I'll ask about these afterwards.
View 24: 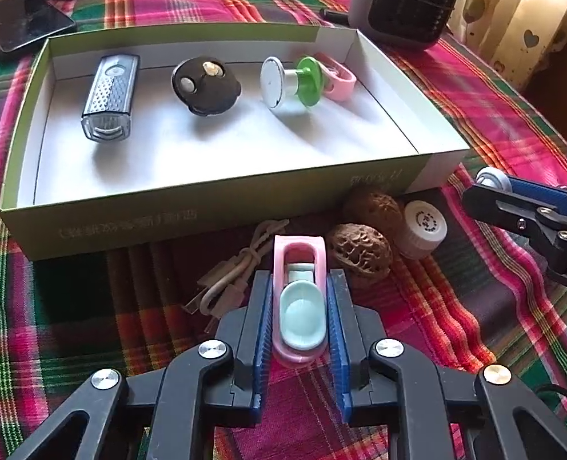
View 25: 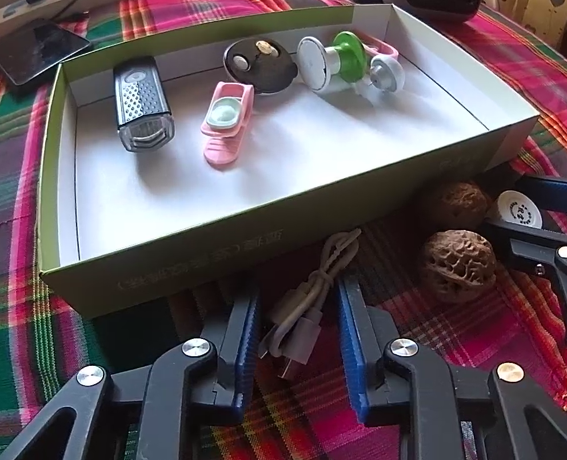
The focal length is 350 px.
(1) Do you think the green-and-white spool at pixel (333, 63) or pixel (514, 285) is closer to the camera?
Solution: Pixel (514, 285)
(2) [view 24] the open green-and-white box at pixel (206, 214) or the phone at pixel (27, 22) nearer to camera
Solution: The open green-and-white box
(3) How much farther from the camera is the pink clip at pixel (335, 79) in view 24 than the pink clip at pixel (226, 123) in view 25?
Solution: 0.082 metres
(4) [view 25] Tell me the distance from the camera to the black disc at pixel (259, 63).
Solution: 0.187 metres
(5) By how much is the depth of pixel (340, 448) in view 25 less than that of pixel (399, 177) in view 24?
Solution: 0.079 metres
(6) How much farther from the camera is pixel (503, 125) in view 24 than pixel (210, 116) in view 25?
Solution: 0.147 metres
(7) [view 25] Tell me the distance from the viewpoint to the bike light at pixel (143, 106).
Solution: 0.151 metres
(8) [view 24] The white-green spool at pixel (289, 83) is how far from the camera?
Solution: 0.204 metres
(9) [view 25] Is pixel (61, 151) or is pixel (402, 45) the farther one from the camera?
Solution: Pixel (402, 45)
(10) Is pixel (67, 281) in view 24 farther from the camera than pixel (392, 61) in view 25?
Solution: Nope
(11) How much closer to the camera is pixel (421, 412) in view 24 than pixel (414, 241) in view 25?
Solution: 0.085 metres
